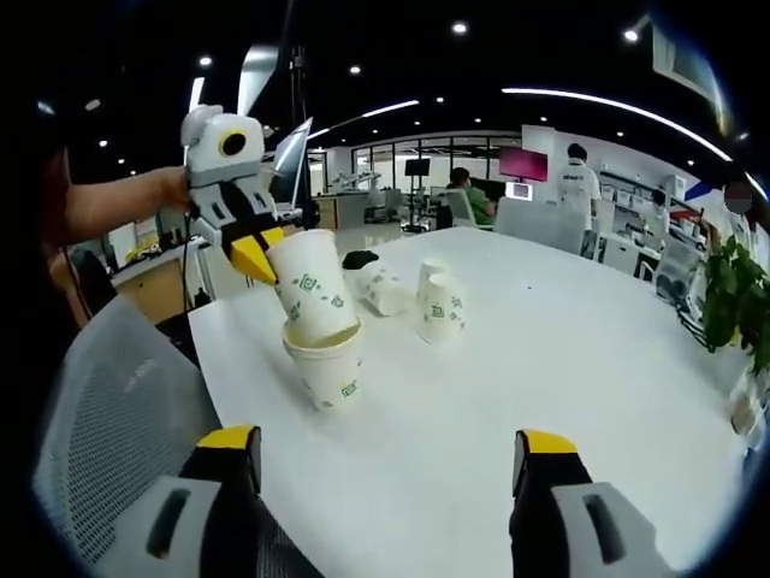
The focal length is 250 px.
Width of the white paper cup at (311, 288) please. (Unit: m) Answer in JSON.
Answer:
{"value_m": 0.054}
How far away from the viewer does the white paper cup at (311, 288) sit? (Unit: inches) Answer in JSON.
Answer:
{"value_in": 7.3}
